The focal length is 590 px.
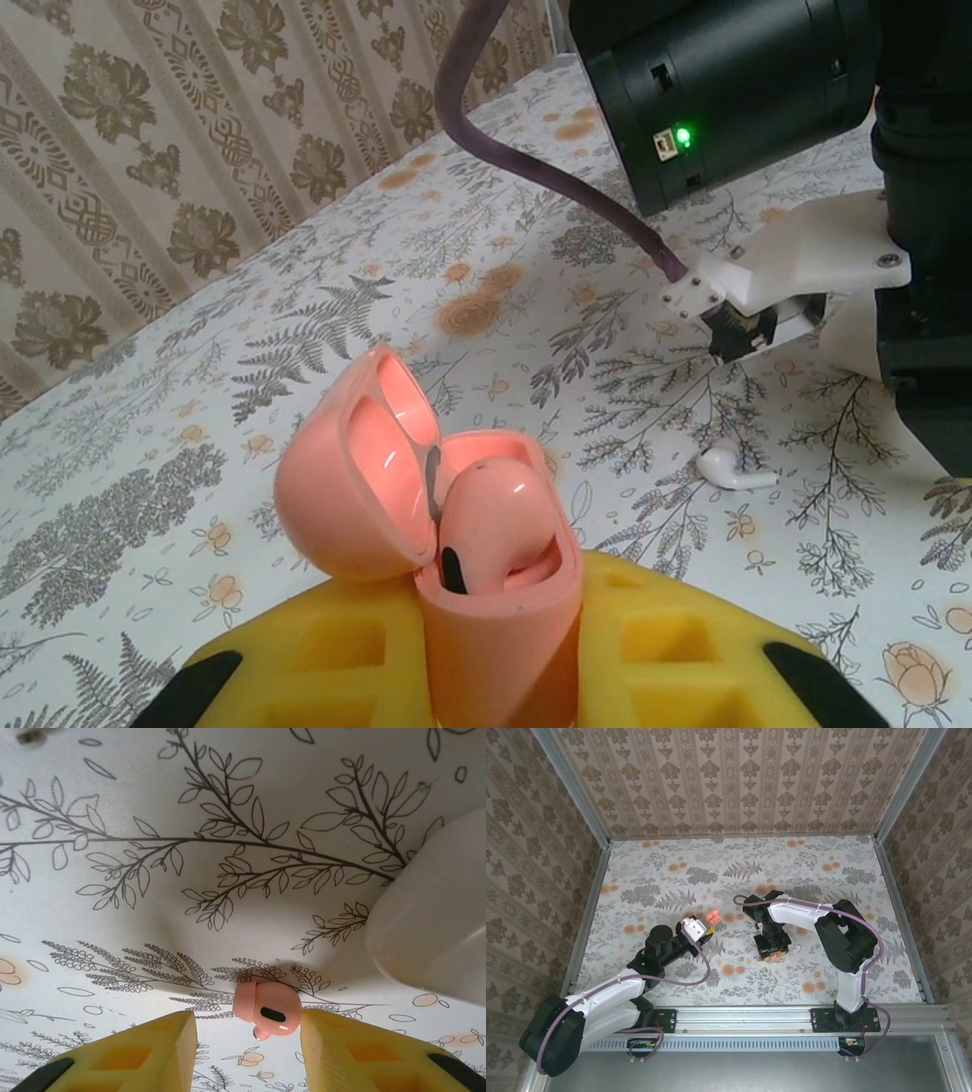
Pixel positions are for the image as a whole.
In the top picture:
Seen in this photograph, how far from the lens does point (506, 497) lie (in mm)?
72

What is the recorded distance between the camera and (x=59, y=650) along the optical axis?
0.280 meters

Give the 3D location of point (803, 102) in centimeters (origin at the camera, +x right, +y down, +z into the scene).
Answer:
(7.3, -6.1, 13.6)

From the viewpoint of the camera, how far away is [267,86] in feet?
1.833

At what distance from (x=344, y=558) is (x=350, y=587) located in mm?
11

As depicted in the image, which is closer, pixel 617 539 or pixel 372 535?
pixel 372 535

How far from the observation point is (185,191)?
0.534 m

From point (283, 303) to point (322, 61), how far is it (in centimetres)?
28.4

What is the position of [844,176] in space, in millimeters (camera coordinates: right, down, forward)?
(244, -130, 404)

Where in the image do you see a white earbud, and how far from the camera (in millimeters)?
[729,468], 251 millimeters

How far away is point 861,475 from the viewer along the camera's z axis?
9.53 inches

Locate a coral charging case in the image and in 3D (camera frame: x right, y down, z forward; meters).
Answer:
[502, 607], at (0.001, 0.027, 0.065)

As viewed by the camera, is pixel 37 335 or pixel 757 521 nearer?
pixel 757 521

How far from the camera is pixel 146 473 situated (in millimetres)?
359

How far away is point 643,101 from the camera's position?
138 mm

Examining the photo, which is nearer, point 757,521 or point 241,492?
point 757,521

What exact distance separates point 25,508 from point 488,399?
11.76 inches

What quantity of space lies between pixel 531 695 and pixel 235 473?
31.2 centimetres

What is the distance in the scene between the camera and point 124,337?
0.532m
